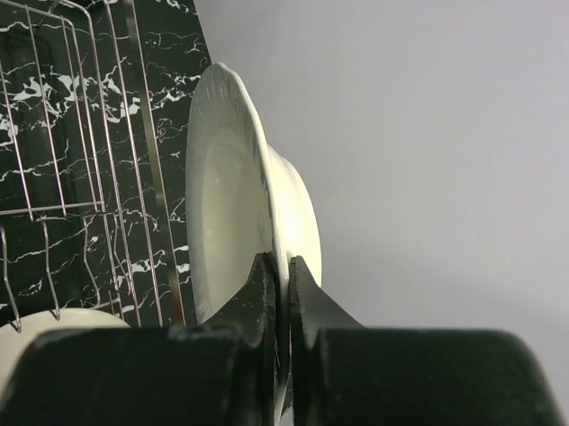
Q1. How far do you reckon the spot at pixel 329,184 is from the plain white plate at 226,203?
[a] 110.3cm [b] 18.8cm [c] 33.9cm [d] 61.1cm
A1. [c]

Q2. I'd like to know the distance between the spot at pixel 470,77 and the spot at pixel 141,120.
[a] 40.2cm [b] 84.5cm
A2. [a]

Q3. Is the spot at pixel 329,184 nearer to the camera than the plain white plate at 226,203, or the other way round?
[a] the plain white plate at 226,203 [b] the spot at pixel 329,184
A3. [a]

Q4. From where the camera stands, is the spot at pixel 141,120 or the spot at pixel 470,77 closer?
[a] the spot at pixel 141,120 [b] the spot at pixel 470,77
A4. [b]

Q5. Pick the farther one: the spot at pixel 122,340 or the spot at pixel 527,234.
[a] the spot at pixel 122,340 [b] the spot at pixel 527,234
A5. [b]

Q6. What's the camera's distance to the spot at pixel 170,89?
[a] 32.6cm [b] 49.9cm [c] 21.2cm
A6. [b]

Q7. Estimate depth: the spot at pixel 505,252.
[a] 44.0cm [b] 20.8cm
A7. [a]

